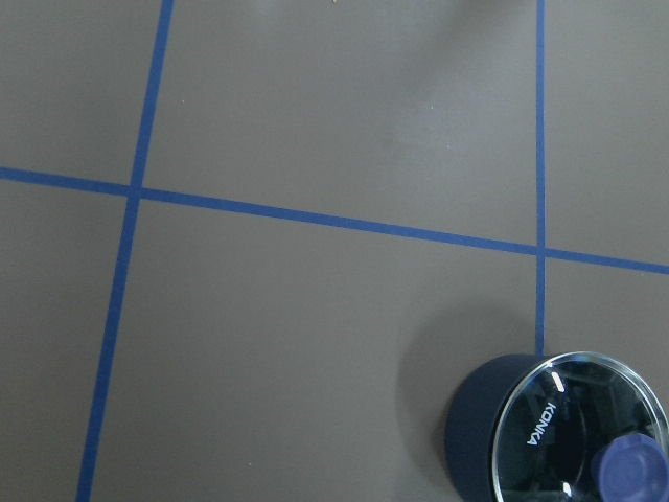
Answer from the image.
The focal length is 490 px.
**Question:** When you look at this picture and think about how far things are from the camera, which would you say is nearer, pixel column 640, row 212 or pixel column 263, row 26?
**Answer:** Pixel column 263, row 26 is nearer the lens.

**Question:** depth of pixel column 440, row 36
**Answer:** Estimated at 0.513 m.

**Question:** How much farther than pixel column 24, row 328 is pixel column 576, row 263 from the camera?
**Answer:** Close to 0.143 m.

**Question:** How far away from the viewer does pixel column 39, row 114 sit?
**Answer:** It's 0.401 m away.

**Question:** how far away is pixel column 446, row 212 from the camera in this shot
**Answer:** That's 0.486 m.

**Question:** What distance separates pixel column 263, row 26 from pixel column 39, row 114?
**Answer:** I'd say 0.213 m.

